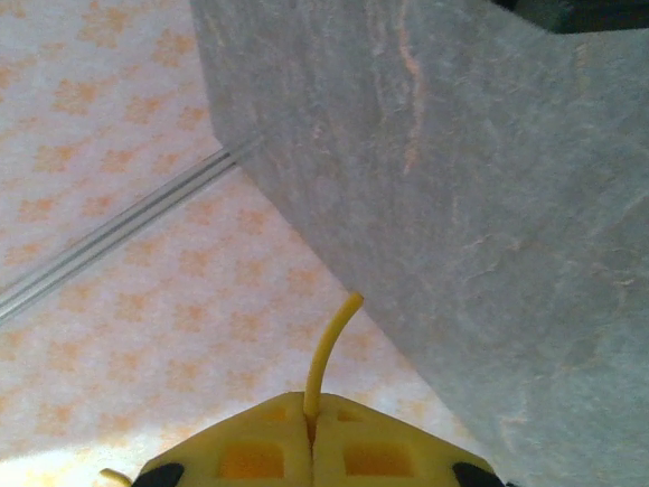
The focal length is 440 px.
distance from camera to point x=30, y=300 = 68.4 cm
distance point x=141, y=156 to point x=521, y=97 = 56.6 cm
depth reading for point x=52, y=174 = 54.9 cm
